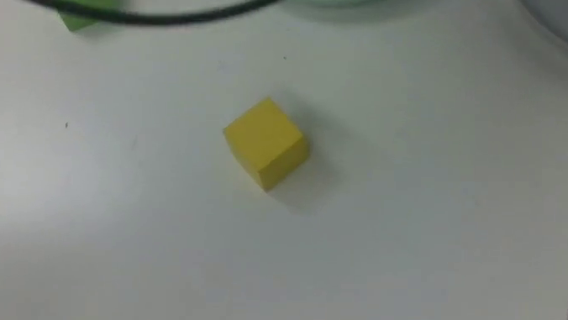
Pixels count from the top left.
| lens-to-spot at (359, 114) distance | 19.4 inches. |
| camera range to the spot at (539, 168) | 18.5 inches. |
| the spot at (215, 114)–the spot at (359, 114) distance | 3.7 inches. |
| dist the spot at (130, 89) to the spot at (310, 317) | 7.6 inches. |
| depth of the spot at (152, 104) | 19.9 inches. |
